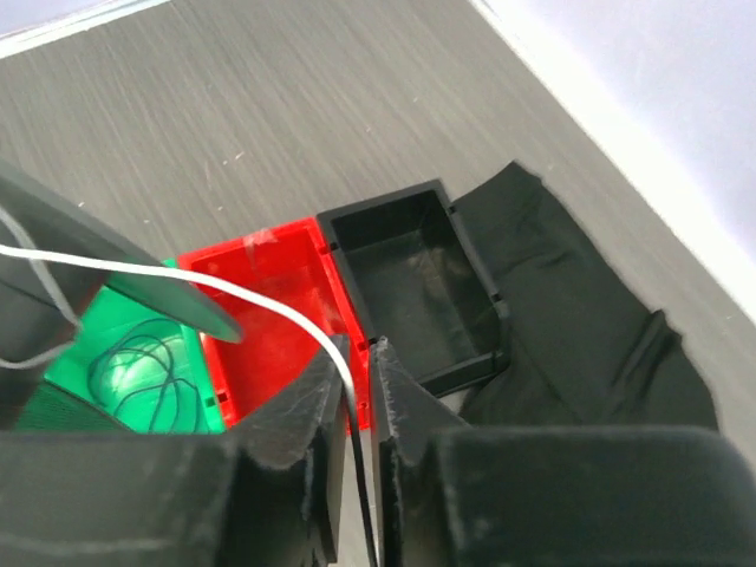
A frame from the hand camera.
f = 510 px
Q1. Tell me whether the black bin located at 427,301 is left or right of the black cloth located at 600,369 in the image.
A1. left

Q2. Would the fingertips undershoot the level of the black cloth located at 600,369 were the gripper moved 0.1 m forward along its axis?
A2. yes

